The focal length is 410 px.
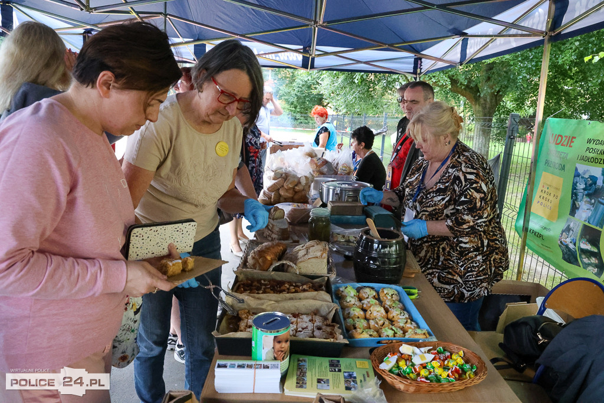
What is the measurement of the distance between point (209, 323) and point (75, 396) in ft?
3.00

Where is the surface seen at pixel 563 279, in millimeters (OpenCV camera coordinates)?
(2870, 856, 4562)

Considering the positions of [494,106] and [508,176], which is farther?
[494,106]

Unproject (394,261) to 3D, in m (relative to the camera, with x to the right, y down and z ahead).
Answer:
(0.43, 0.28, 1.91)

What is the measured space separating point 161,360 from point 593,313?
7.65ft

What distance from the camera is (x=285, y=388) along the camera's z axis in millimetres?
1235

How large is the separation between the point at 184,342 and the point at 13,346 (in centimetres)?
106

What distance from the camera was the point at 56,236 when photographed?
3.58 ft

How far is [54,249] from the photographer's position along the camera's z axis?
3.61 ft

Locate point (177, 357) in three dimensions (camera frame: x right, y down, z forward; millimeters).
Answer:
(-937, 1174, 3117)

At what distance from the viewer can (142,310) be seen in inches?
78.5

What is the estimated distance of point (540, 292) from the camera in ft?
10.1

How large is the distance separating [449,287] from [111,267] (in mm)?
1898

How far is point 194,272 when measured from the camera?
4.67ft

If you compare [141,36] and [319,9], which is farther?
[319,9]

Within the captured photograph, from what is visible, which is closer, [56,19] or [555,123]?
[555,123]

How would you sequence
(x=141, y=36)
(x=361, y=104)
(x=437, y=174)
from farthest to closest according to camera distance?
1. (x=361, y=104)
2. (x=437, y=174)
3. (x=141, y=36)

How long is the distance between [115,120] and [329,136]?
21.9 feet

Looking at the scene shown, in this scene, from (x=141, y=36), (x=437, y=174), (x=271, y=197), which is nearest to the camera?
(x=141, y=36)

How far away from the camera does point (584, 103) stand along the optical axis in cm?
973

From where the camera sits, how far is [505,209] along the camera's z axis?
517 cm

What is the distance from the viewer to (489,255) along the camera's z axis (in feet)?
7.97

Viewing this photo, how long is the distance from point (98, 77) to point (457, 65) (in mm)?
5105
